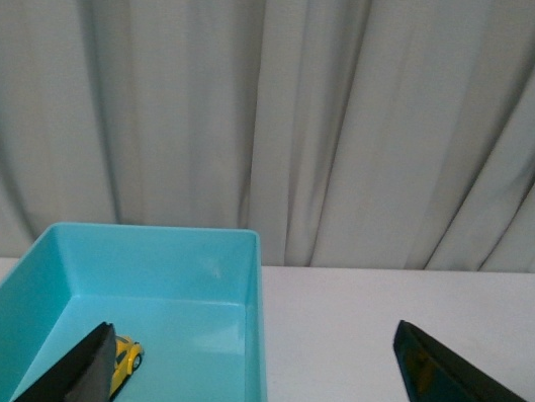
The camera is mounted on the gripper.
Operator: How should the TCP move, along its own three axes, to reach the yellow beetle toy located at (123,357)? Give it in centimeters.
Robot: Left by 9.2 centimetres, then down by 21.9 centimetres, then forward by 19.9 centimetres.
